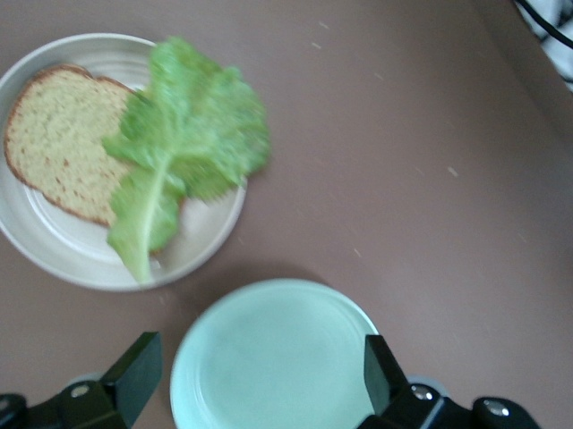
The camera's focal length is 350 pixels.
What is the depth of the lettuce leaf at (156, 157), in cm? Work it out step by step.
True size ≈ 13.9 cm
Opposite edges: (110, 203), (241, 76)
Size in pixels = √((241 - 110)² + (203 - 76)²) = 182 px
Distance from the camera = focal length × true size / size in pixels = 350 × 13.9 / 182 = 26.7 cm
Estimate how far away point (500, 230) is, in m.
0.356
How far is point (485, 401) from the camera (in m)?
0.099
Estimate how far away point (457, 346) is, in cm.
36.3
